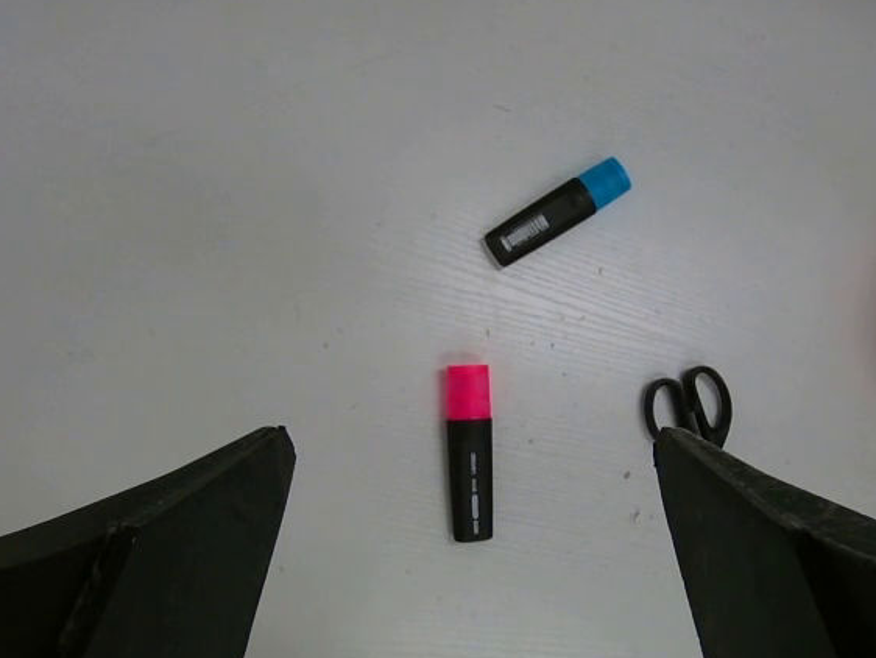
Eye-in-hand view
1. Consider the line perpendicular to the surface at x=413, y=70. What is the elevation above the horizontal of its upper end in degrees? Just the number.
90
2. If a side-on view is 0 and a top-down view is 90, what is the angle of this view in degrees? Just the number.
76
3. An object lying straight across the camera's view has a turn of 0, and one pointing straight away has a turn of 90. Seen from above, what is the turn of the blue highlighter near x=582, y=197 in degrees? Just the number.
34
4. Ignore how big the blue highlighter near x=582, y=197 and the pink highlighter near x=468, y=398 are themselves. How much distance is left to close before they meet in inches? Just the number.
2.5
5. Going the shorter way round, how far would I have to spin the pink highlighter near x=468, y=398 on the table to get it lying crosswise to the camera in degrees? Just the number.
90
